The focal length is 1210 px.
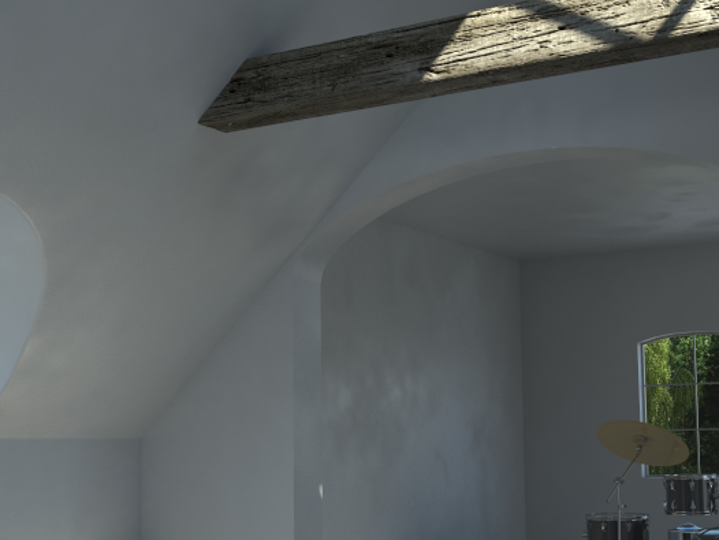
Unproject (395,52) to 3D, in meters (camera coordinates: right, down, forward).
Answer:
(0.14, -0.83, 4.65)

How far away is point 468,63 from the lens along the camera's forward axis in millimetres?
4474

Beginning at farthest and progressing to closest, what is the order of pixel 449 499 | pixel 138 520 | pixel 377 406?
pixel 449 499 > pixel 377 406 > pixel 138 520

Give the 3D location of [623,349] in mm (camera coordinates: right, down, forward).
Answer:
(2353, 705, 10666)

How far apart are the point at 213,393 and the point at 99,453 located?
68cm

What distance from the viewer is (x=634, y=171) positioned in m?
7.63

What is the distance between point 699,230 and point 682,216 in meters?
0.67

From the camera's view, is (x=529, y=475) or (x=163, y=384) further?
(x=529, y=475)

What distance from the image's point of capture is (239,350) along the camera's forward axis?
6443 mm

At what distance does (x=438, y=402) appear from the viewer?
9710mm

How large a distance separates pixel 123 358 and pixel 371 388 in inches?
122

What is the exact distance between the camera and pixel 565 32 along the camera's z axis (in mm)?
4281

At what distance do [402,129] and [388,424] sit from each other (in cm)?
348

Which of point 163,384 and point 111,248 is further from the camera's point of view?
point 163,384

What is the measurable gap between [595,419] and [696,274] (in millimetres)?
1567

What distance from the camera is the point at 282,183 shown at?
5.82 metres

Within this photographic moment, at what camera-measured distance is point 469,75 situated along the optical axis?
177 inches

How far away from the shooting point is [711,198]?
8.50 m

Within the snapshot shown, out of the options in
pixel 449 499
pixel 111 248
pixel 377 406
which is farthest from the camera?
pixel 449 499

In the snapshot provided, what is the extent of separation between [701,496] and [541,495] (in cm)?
313

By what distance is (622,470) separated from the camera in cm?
1054

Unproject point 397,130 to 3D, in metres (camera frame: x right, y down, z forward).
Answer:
(0.19, -0.69, 6.09)

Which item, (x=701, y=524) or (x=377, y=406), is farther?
(x=701, y=524)
